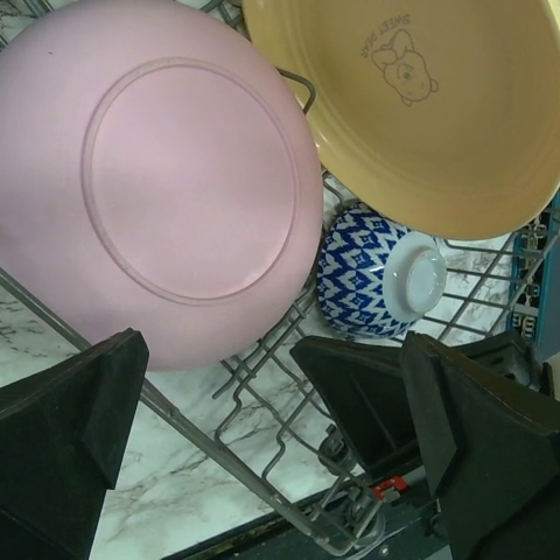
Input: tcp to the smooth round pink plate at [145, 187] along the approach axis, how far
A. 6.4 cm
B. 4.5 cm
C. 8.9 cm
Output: C
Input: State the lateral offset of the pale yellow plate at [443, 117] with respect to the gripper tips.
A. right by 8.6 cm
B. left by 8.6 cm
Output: A
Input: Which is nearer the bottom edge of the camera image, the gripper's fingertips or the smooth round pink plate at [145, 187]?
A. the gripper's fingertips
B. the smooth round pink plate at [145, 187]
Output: A
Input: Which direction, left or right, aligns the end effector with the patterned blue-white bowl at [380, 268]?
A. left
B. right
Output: B
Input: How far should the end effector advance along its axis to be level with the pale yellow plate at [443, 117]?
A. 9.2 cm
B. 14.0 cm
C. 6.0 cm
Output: B
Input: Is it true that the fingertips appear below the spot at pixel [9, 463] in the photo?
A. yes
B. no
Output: B
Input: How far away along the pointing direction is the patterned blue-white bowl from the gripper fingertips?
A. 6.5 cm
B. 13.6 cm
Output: B
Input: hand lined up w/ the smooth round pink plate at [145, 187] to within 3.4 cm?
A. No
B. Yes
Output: A
